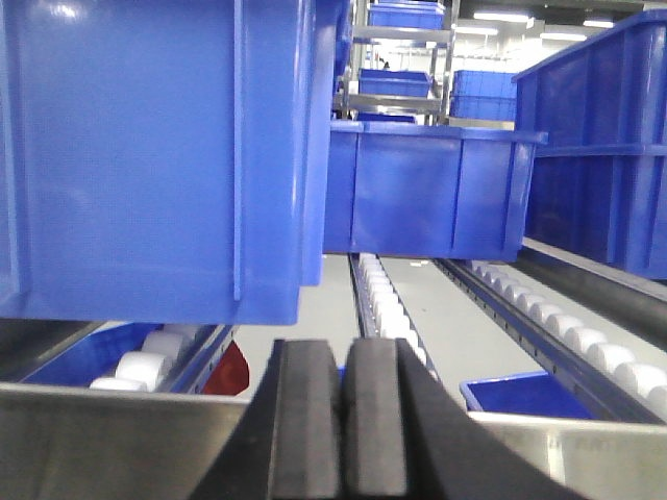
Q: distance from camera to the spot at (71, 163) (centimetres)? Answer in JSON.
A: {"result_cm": 25.6}
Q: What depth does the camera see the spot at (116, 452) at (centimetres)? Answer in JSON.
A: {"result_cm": 21.2}
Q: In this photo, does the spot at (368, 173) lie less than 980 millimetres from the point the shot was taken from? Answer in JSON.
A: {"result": true}
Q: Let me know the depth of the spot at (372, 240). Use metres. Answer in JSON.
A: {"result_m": 0.679}
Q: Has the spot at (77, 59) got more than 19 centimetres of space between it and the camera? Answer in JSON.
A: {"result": true}
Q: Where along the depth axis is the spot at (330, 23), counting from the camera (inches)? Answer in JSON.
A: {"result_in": 13.1}
